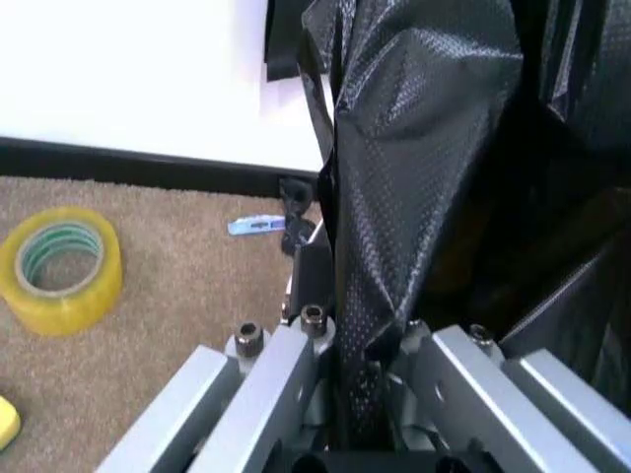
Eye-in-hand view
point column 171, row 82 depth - 0.431 m.
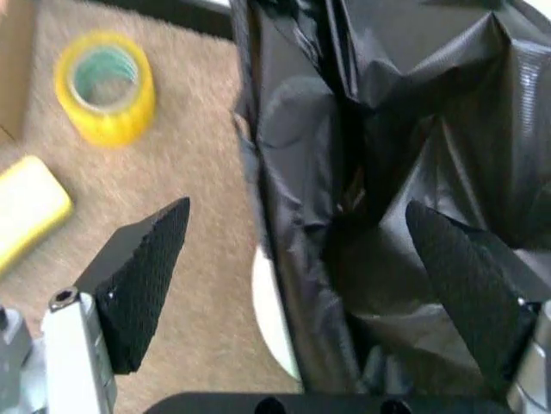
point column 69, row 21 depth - 0.443 m.
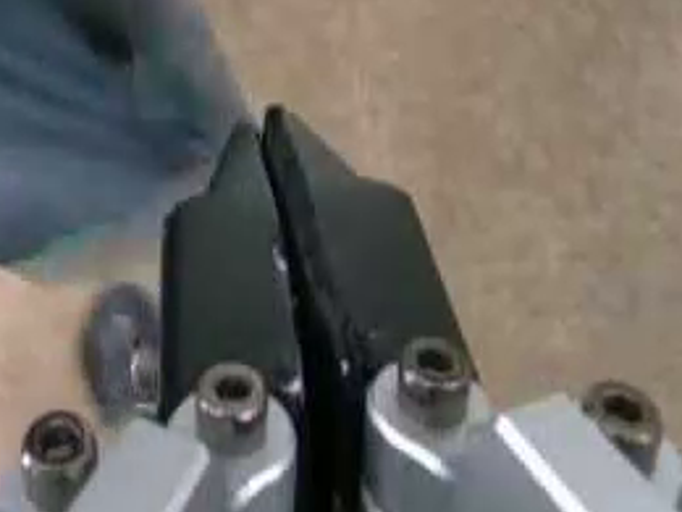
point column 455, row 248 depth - 0.465 m.
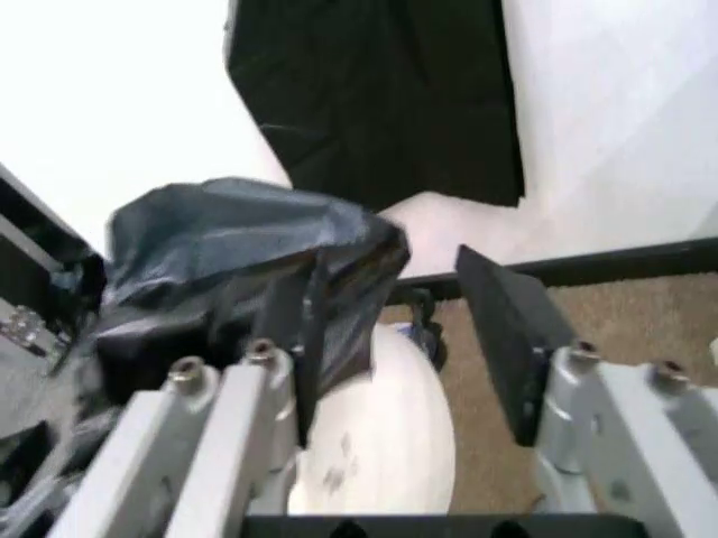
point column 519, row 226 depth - 0.549 m.
